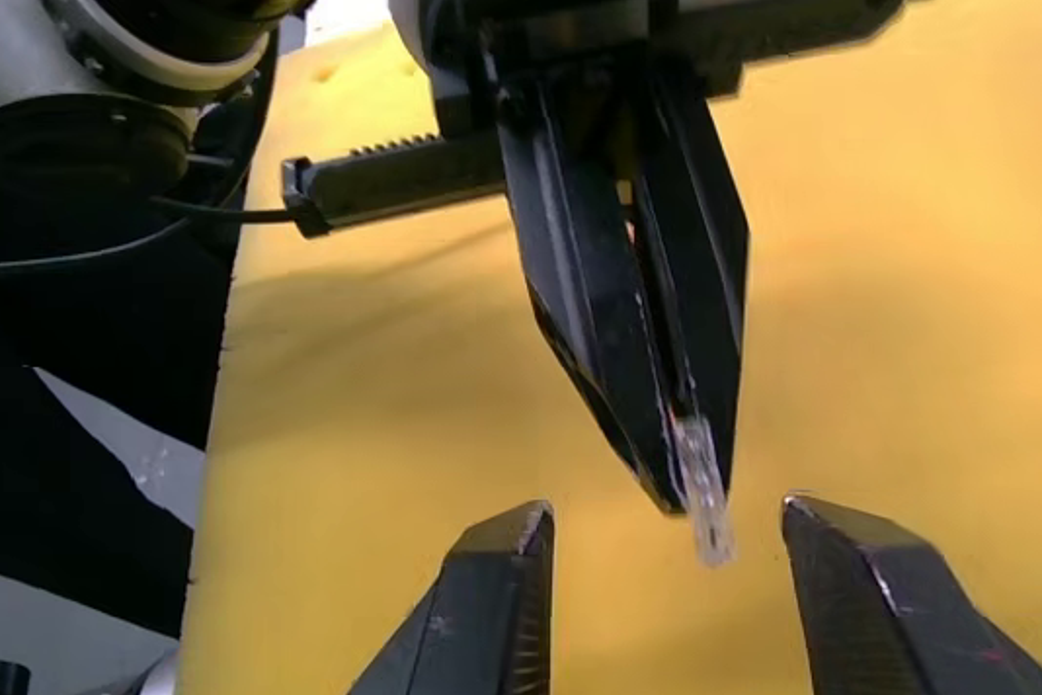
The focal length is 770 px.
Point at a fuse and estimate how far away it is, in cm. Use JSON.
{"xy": [703, 489], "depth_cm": 9.8}
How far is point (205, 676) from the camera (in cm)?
25.5
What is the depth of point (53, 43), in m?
0.230
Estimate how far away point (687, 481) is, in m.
0.099
